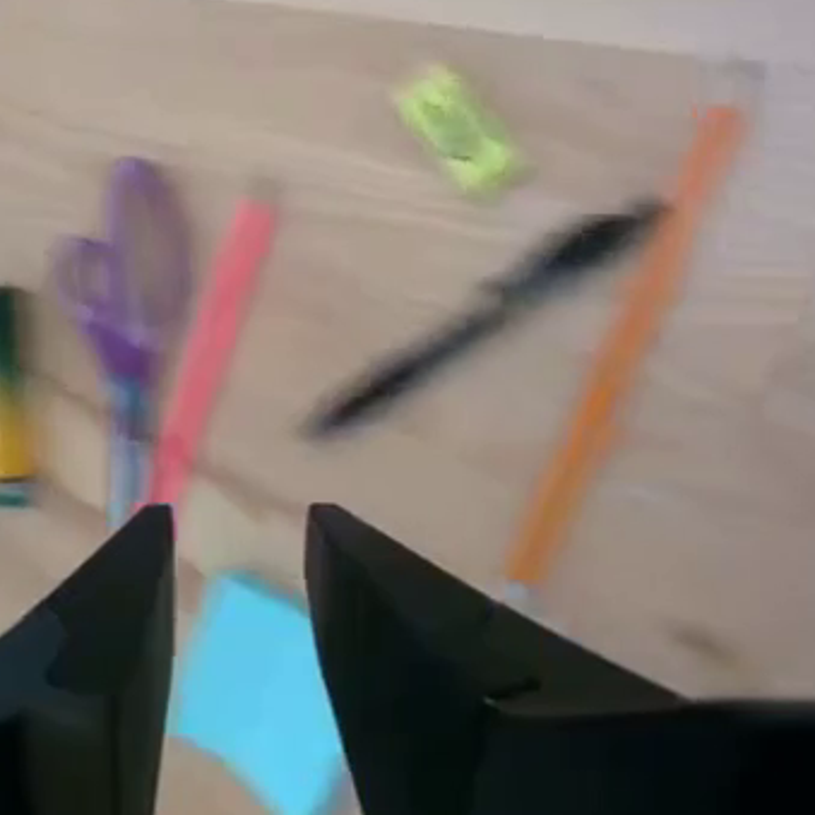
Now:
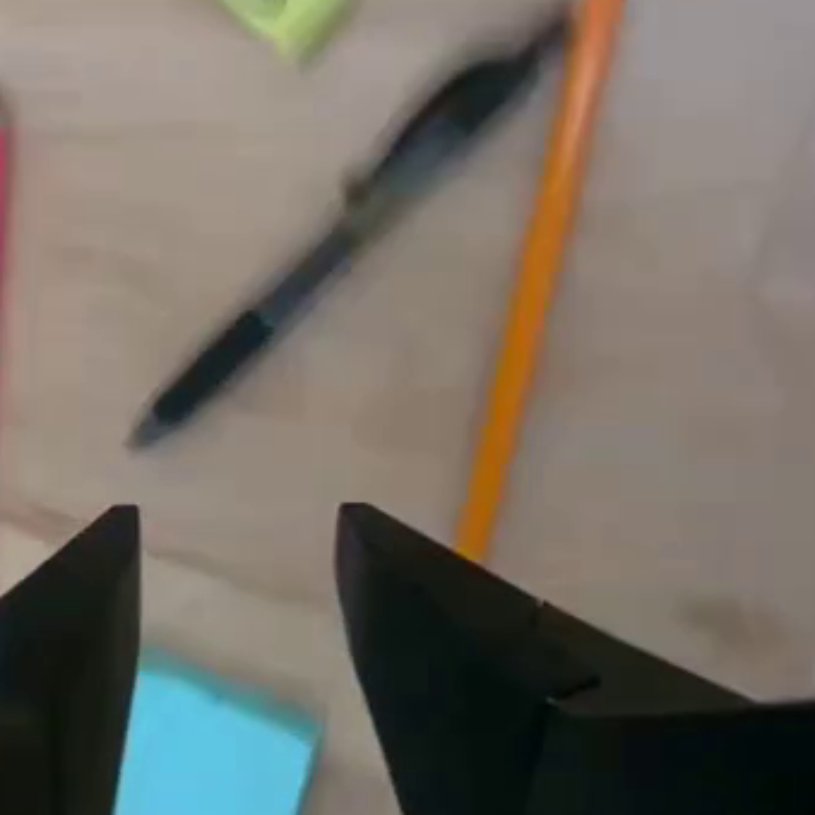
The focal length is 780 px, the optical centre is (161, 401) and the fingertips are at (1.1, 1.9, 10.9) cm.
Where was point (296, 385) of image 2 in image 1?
[430, 419]
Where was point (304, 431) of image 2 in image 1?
[429, 452]
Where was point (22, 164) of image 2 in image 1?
[276, 230]
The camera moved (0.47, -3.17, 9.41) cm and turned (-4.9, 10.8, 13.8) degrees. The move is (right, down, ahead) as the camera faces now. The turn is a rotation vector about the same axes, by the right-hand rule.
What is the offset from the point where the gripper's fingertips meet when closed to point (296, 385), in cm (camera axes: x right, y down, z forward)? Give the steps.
Same point in image 1: (430, 419)
Lens distortion: small
With the camera's turn undone = (430, 419) rotated by (4.9, -10.8, -13.8) degrees = (265, 308)
Shift in y = 308 - 385 = -77 px
Pixels from centre = 308 - 401 = -93 px
Depth = (focal length * move down - pixels from centre * move ahead) / shift = (780 * (-3.17) - (-93) * 9.41) / (-77) = (-2472.6 - (-875.13)) / (-77) = -1597.47 / (-77) = 20.7 cm
Right of the camera = (x - centre x) * depth / focal length = (296 - 161) * 20.7 / 780 = 3.6 cm
Down from the camera = (y - centre y) * depth / focal length = (385 - 401) * 20.7 / 780 = -0.4 cm
From the fingertips = (right, down, depth) - fingertips = (3.6, -0.4, 20.7) - (1.1, 1.9, 10.9) = (2.5, -2.3, 9.8) cm
Between the fingers? no
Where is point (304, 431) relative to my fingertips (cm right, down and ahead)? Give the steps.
Same point in image 1: (429, 452)
Lens distortion: small
With the camera's turn undone = (429, 452) rotated by (4.9, -10.8, -13.8) degrees = (271, 340)
Shift in y = 340 - 431 = -91 px
Pixels from centre = 340 - 401 = -61 px
Depth = (focal length * move down - pixels from centre * move ahead) / shift = (780 * (-3.17) - (-61) * 9.41) / (-91) = (-2472.6 - (-574.01)) / (-91) = -1898.59 / (-91) = 20.9 cm
Right of the camera = (x - centre x) * depth / focal length = (304 - 161) * 20.9 / 780 = 3.8 cm
Down from the camera = (y - centre y) * depth / focal length = (431 - 401) * 20.9 / 780 = 0.8 cm
From the fingertips = (right, down, depth) - fingertips = (3.8, 0.8, 20.9) - (1.1, 1.9, 10.9) = (2.7, -1.1, 10.0) cm
Between the fingers? no
